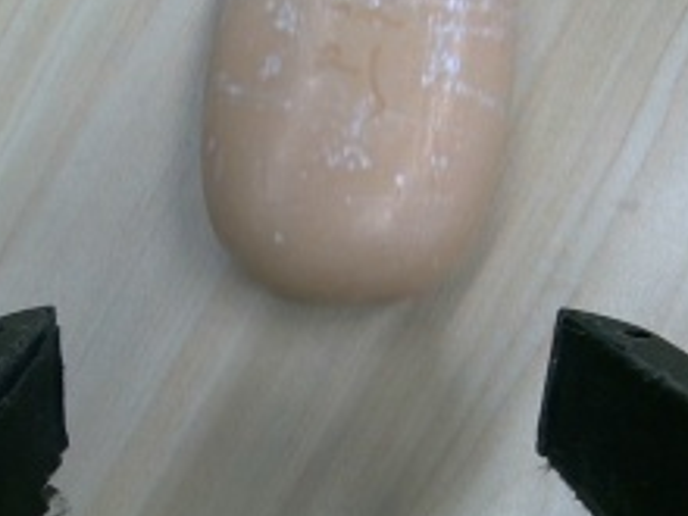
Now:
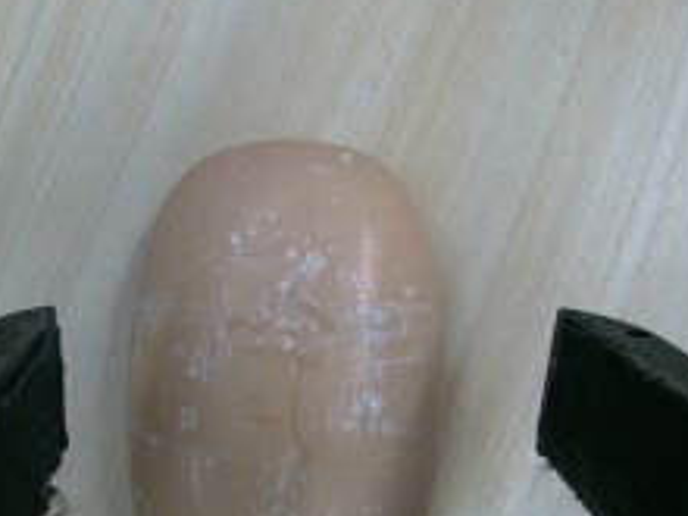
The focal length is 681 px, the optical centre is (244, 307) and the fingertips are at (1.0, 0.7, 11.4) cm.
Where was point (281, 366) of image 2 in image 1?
[366, 22]
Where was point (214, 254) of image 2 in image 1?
out of view
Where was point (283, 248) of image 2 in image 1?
out of view
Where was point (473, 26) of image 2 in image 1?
out of view
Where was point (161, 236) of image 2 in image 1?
out of view
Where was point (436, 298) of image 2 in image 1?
out of view
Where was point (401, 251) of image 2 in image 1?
out of view
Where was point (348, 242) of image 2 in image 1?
out of view
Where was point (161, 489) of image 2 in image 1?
[236, 134]
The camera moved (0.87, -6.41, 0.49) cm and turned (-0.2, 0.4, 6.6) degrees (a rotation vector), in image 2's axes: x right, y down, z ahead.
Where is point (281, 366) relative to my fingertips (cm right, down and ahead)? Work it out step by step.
Same point in image 1: (366, 22)
Lens distortion: small
Corrected for the turn = (366, 22) rotated by (0.2, -0.4, -6.6) degrees = (328, 8)
Shift in y = 8 - 366 = -358 px
Pixels from centre = 8 - 307 = -299 px
Depth = (focal length * move down - pixels from centre * move ahead) / shift = (681 * (-6.41) - (-299) * 0.49) / (-358) = (-4365.21 - (-146.51)) / (-358) = -4218.7 / (-358) = 11.8 cm
Right of the camera = (x - centre x) * depth / focal length = (281 - 244) * 11.8 / 681 = 0.6 cm
Down from the camera = (y - centre y) * depth / focal length = (366 - 307) * 11.8 / 681 = 1.0 cm
Offset = (right, down, depth) - fingertips = (0.6, 1.0, 11.8) - (1.0, 0.7, 11.4) = (-0.4, 0.3, 0.4) cm
Between the fingers? yes
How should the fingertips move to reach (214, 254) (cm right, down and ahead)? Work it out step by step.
Same point in image 1: out of view, so can't triangulate
Depth ≈ 12.1 cm
Right of the camera = (x - centre x) * depth / focal length = (214 - 244) * 12.1 / 681 = -0.5 cm
Down from the camera = (y - centre y) * depth / focal length = (254 - 307) * 12.1 / 681 = -0.9 cm
Offset = (right, down, depth) - fingertips = (-0.5, -0.9, 12.1) - (1.0, 0.7, 11.4) = (-1.5, -1.6, 0.7) cm
Between the fingers? maybe
